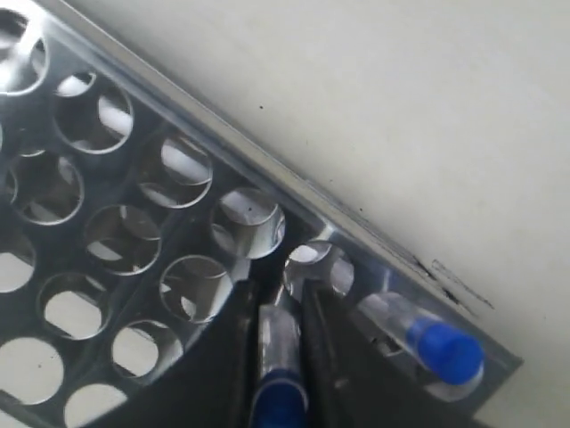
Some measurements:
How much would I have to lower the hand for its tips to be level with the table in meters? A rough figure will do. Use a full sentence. The fingertips are 0.09 m off the table.
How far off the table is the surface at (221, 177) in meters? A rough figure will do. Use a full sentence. Relative to the table, the height of the surface at (221, 177) is 0.09 m.
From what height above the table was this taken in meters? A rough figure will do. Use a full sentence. The camera is 0.21 m above the table.
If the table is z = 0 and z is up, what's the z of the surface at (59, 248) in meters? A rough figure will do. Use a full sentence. Relative to the table, the height of the surface at (59, 248) is 0.08 m.
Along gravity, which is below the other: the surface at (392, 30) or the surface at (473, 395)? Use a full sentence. The one that's lower is the surface at (392, 30).
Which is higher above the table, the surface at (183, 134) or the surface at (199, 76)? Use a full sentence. The one that's higher is the surface at (183, 134).
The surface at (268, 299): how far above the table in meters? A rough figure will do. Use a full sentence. The surface at (268, 299) is 0.08 m above the table.
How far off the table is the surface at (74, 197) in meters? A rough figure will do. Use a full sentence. Relative to the table, the height of the surface at (74, 197) is 0.08 m.
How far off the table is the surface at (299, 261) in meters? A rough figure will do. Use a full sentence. Measured up from the table, the surface at (299, 261) is at 0.08 m.
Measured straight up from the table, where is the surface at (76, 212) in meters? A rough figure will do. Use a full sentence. The surface at (76, 212) is 0.08 m above the table.
